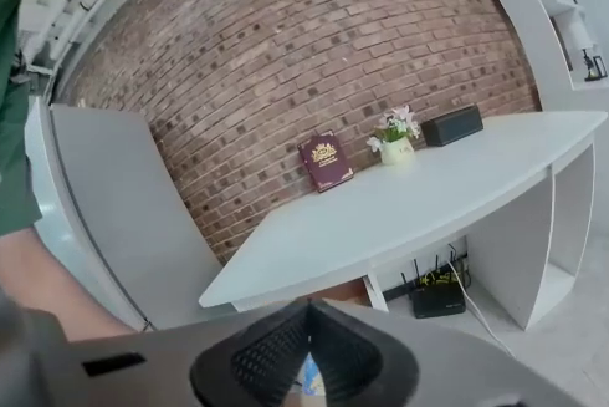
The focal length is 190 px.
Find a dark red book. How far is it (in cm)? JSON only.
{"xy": [327, 166], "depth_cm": 73.2}
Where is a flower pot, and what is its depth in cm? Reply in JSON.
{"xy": [397, 152], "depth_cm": 63.5}
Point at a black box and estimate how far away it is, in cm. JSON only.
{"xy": [460, 123], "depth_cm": 52.9}
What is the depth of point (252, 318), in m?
0.074
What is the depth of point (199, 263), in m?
0.790
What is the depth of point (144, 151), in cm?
68.6
